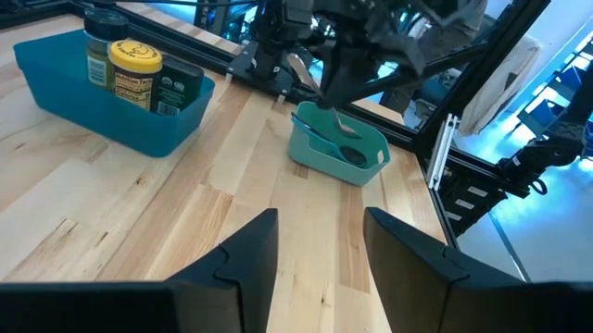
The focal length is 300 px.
| the yellow-lidded jar at pixel (134, 58) long side (cm) | 6.2 |
| more remote of the yellow-lidded jar at pixel (134, 58) and the metal spoon at pixel (350, 133) | metal spoon |
| the yellow-lidded jar at pixel (134, 58) → the metal spoon at pixel (350, 133) length (cm) | 33.7 |
